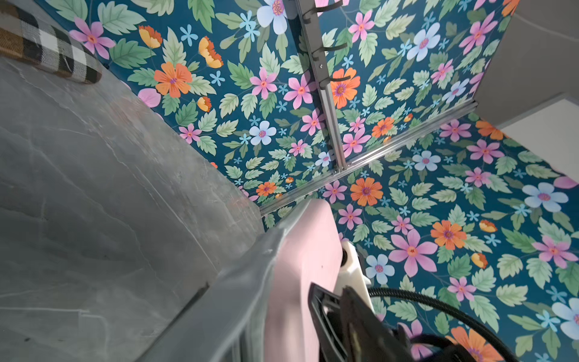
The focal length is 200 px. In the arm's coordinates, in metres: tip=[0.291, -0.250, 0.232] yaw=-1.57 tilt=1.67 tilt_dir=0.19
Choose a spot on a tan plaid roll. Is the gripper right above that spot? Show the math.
Tan plaid roll: pixel (47, 47)
Where the gripper would land: below the picture
Error right in the picture ~ -0.277 m
Error up in the picture ~ 0.200 m
Picture right, in the arm's axes = (cos(yaw), sin(yaw)) = (cos(-1.57), sin(-1.57)) = (0.001, -1.000)
Picture up, in the arm's axes = (-sin(yaw), cos(yaw)) = (1.000, 0.001)
Move = error right * picture right + error up * picture up = -0.277 * (0.001, -1.000) + 0.200 * (1.000, 0.001) = (0.200, 0.277) m
Goal = tip + move = (0.291, -0.250) + (0.200, 0.277) = (0.491, 0.027) m
Length of the move = sqrt(0.200**2 + 0.277**2) = 0.342 m
Lined up (within 0.02 m)? 0.342 >= 0.02, so no
